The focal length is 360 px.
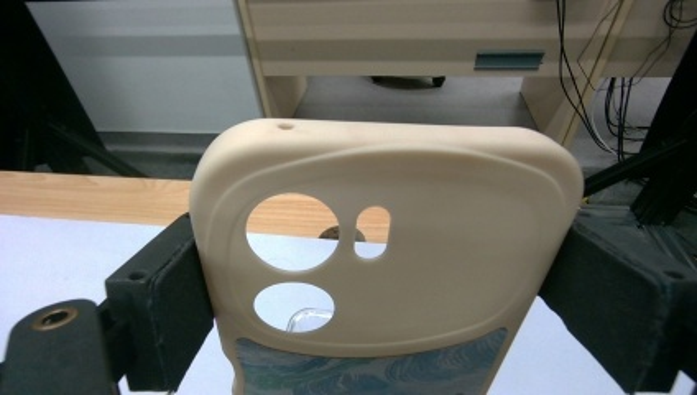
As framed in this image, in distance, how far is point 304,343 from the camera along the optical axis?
0.277 ft

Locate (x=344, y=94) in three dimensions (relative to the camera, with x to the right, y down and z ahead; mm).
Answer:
(-18, -546, 1912)

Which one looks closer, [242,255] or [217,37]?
[242,255]

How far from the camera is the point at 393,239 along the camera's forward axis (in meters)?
0.072

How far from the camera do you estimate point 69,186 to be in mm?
461

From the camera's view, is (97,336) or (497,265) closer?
(97,336)

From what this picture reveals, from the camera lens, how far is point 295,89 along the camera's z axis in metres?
1.772

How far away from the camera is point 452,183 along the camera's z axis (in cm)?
6.6

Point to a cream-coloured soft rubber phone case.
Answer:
[387, 247]

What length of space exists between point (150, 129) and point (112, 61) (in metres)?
0.313

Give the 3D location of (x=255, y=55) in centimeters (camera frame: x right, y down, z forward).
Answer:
(-34.4, -52.8, 132.8)

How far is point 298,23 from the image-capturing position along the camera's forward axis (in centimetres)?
122.9

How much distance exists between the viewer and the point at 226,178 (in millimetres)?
63

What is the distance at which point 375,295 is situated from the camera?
78 mm

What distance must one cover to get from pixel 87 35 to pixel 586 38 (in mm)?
1755

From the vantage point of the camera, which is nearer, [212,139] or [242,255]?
[242,255]

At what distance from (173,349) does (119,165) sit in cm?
152.1

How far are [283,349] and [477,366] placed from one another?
51 mm
